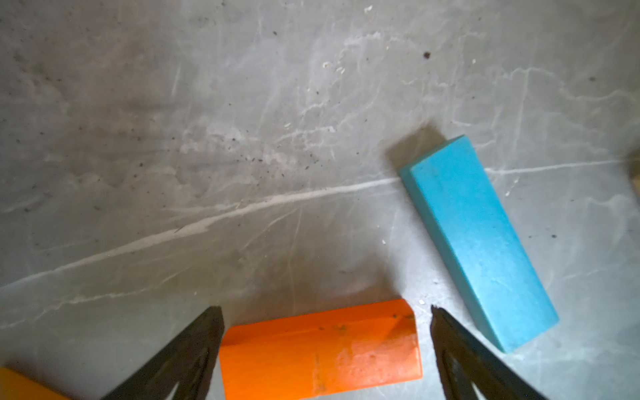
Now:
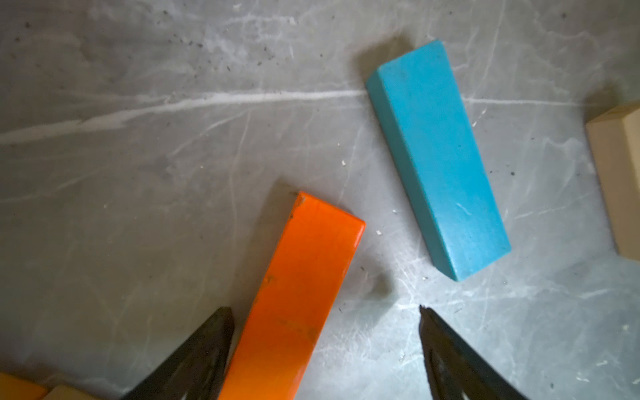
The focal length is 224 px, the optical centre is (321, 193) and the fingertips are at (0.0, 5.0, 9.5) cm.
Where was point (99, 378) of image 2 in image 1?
out of view
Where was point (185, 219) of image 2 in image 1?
[255, 300]
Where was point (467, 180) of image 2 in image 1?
[504, 256]
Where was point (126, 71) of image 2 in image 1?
[207, 188]
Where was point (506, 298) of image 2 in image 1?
[561, 361]
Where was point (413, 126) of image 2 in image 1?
[446, 214]
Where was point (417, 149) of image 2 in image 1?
[452, 233]
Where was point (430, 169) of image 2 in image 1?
[466, 250]
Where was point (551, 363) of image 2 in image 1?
out of view
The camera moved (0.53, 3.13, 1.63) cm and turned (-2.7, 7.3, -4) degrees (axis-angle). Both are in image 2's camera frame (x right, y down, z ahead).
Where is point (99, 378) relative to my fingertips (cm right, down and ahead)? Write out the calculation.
In image 1: out of view, so can't triangulate
Depth ≈ 9.1 cm
Right of the camera ≈ -9.1 cm
Down from the camera ≈ 7.1 cm
Offset = (right, down, depth) - fingertips = (-9.1, 7.1, 9.1) - (0.0, 5.0, 9.5) = (-9.1, 2.1, -0.4) cm
Would closing now pinch that exact spot? no
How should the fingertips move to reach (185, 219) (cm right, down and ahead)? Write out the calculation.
In image 1: (255, 300)
Lens distortion: small, but non-square pixels can throw off triangulation
Depth ≈ 9.1 cm
Right of the camera = (x - centre x) × depth / focal length = (185 - 321) × 9.1 / 224 = -5.5 cm
Down from the camera = (y - centre y) × depth / focal length = (219 - 193) × 9.1 / 224 = 1.1 cm
Offset = (right, down, depth) - fingertips = (-5.5, 1.1, 9.1) - (0.0, 5.0, 9.5) = (-5.5, -3.9, -0.4) cm
Would closing now pinch that exact spot? no
